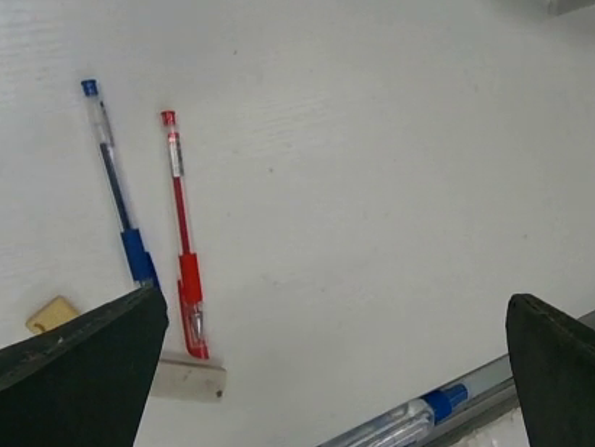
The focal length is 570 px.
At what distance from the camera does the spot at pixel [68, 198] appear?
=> The spot at pixel [68, 198] sits about 32 centimeters away.
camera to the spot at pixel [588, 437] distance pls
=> The spot at pixel [588, 437] sits about 9 centimeters away.
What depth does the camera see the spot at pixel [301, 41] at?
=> Close to 37 centimeters.
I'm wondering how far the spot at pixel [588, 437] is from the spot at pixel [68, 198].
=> approx 29 centimeters
